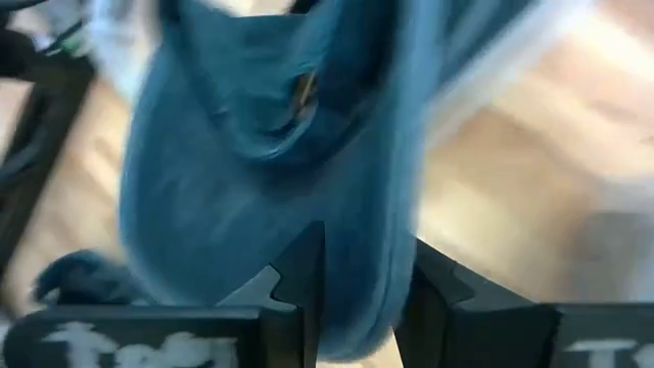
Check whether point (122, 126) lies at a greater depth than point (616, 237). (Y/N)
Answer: Y.
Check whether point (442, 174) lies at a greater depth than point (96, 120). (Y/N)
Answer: N.
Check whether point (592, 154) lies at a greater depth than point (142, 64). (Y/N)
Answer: N.
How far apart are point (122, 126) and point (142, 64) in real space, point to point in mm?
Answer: Roughly 78 millimeters.
